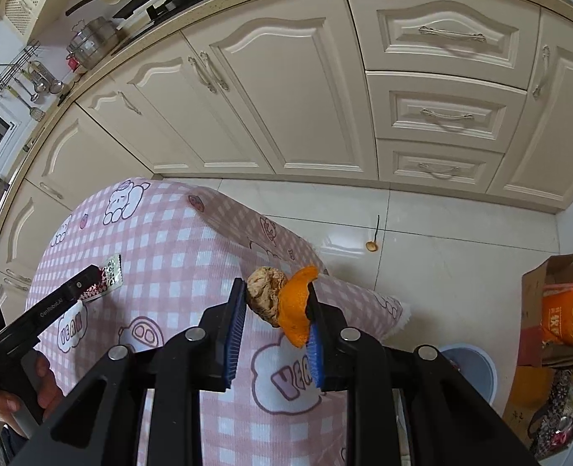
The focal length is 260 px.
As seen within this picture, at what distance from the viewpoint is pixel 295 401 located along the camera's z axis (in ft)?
0.425

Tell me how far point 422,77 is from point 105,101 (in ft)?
3.631

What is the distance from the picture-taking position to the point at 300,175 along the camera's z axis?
99.5 cm

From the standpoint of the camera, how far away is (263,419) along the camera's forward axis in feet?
0.404

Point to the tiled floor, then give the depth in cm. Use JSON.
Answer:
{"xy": [417, 231], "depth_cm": 81.9}

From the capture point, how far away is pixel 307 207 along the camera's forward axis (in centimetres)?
100.7

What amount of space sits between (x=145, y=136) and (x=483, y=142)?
1.262 m

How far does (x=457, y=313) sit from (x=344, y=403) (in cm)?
73.2

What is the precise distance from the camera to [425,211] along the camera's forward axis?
831 millimetres

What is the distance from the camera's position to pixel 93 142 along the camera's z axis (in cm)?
94.0

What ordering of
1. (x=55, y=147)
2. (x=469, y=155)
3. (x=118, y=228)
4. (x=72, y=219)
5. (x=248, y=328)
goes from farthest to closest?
1. (x=55, y=147)
2. (x=469, y=155)
3. (x=72, y=219)
4. (x=118, y=228)
5. (x=248, y=328)

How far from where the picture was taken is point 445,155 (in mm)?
619

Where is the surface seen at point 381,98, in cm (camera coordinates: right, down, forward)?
(23.1, -31.6, 52.6)

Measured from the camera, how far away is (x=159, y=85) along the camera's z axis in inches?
25.89

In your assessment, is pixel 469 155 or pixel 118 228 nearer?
pixel 118 228

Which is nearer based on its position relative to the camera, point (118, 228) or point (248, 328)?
point (248, 328)

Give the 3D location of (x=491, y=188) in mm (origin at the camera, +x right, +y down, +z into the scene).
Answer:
(687, -137, 654)

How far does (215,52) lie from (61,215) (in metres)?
0.997

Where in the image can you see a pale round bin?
[476,365]
